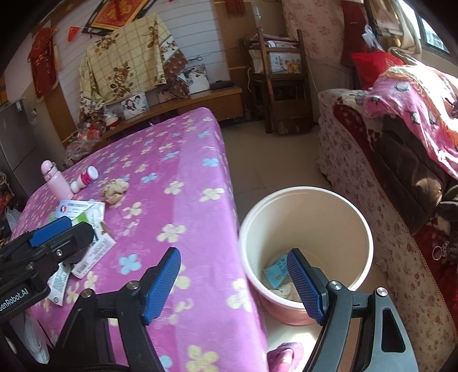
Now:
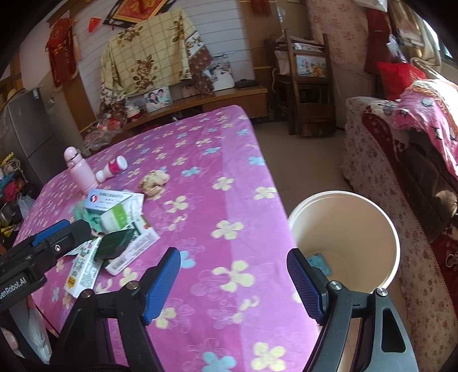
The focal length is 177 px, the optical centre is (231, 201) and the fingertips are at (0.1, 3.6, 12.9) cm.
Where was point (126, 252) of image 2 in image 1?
[86, 257]
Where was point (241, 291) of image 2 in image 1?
[177, 293]
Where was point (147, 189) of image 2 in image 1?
[108, 197]
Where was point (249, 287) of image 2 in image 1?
[185, 290]
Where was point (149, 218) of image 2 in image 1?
[109, 224]
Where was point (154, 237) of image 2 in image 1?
[110, 243]
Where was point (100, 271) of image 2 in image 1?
[70, 275]
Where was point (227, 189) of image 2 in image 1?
[176, 193]
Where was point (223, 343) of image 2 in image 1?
[161, 342]
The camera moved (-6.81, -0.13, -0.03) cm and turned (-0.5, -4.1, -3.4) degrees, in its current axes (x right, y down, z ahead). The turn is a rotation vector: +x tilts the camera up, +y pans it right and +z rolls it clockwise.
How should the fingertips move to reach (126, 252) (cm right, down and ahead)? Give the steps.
In image 1: (86, 257)
Lens distortion: too large to triangulate
Depth ≈ 22.2 cm
Right of the camera ≈ -15.9 cm
Down from the camera ≈ 7.6 cm
From the fingertips = (right, down, depth) - fingertips = (-15.9, 7.6, 22.2) - (0.1, 3.6, 12.9) = (-16.0, 4.0, 9.3) cm
Would the fingertips close on that exact spot? no
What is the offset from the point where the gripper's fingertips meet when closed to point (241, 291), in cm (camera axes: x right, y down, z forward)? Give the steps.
In image 1: (177, 293)
Lens distortion: too large to triangulate
Depth ≈ 18.5 cm
Right of the camera ≈ 1.1 cm
Down from the camera ≈ 10.4 cm
From the fingertips = (right, down, depth) - fingertips = (1.1, 10.4, 18.5) - (0.1, 3.6, 12.9) = (1.0, 6.8, 5.6) cm
Would the fingertips close on that exact spot? no
